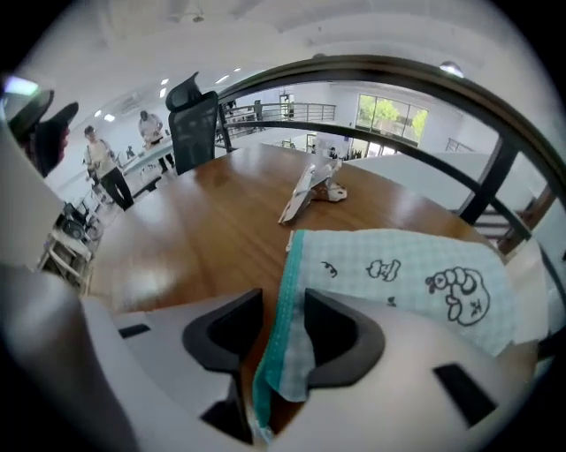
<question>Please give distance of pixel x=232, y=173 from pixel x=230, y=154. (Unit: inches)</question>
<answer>6.6in.</answer>
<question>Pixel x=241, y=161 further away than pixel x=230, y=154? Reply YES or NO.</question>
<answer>NO.</answer>
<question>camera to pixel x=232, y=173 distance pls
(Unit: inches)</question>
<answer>11.8in.</answer>
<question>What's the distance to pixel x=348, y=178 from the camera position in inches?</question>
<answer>9.5in.</answer>
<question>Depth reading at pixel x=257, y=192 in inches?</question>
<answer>9.0in.</answer>
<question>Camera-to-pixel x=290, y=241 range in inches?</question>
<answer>5.8in.</answer>
